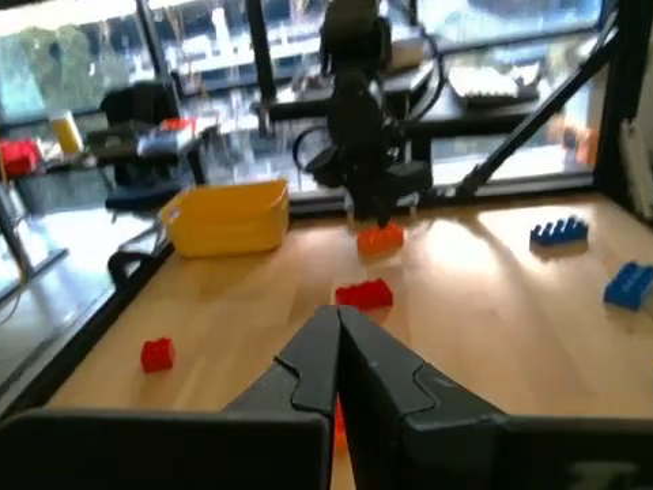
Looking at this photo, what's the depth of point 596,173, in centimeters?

75.0 cm

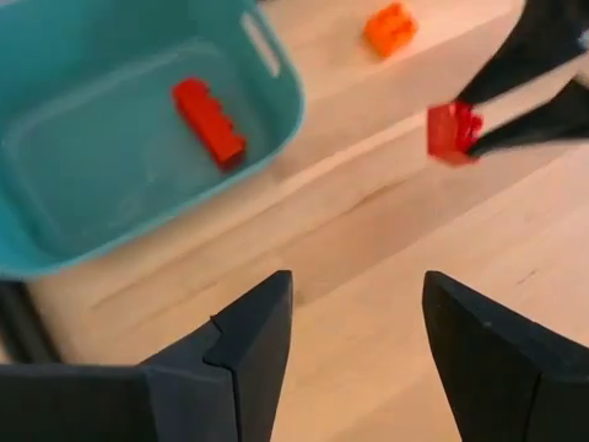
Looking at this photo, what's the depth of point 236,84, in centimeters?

32.5 cm

